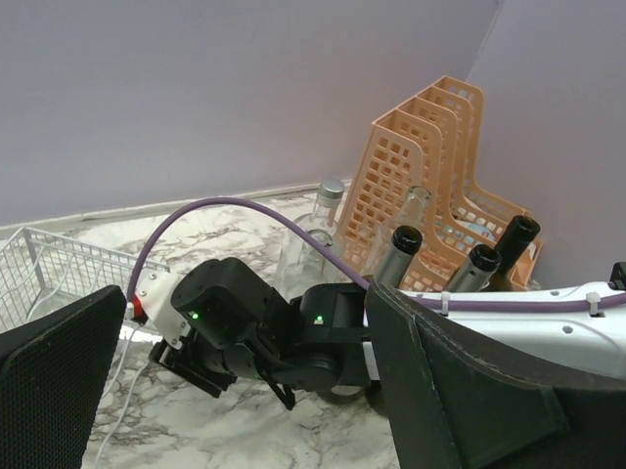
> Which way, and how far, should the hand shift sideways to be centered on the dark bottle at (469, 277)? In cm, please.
Right 21.3 centimetres
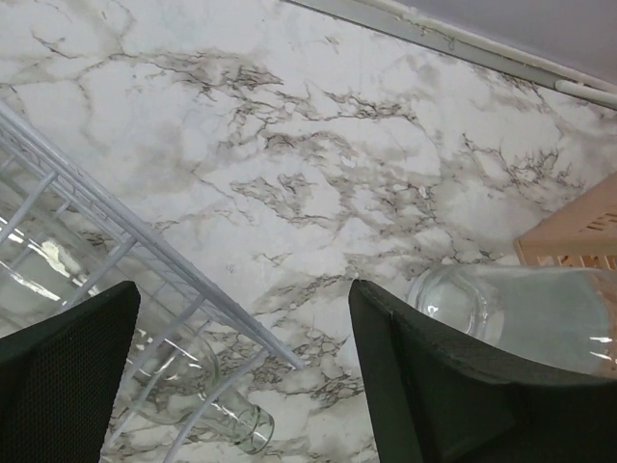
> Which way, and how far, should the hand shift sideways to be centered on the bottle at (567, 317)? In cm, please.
Right 20.1 centimetres
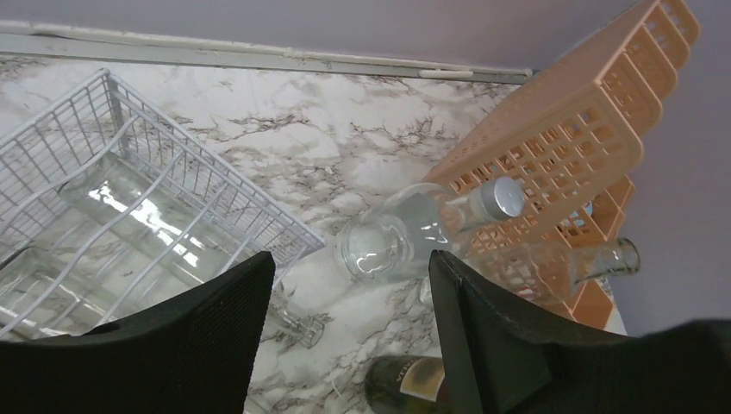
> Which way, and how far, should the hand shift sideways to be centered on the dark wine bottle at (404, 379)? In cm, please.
Right 4.3 centimetres
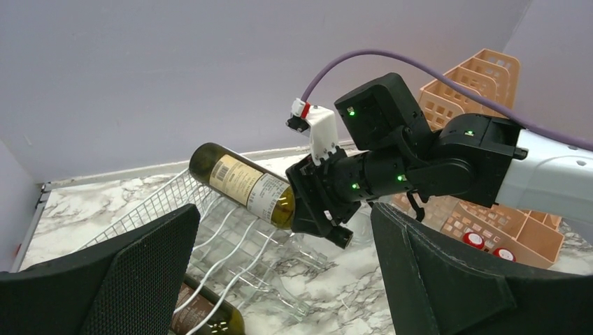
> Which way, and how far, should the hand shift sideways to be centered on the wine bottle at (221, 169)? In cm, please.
Left 11.6 centimetres
